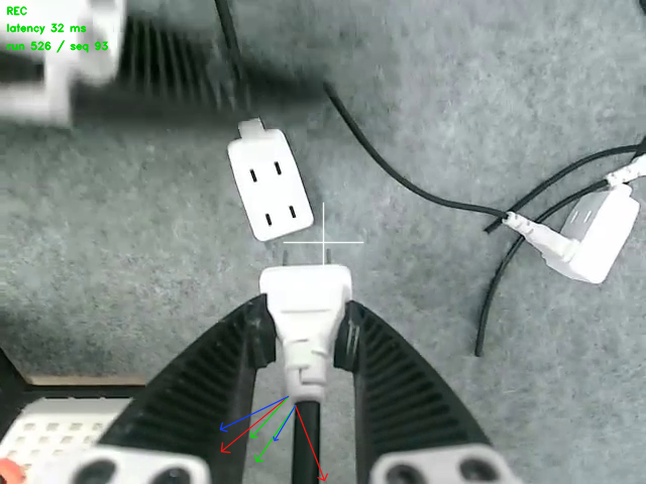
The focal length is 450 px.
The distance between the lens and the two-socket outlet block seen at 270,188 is 21.7cm.
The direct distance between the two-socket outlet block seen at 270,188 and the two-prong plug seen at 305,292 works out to 10.7cm.
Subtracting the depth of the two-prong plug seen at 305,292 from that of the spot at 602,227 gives 11.9cm.
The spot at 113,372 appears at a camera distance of 24.6cm.
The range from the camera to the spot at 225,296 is 24.6cm.
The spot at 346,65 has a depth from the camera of 22.9cm.
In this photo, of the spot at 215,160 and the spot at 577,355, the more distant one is the spot at 577,355.
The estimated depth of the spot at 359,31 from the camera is 22.6cm.
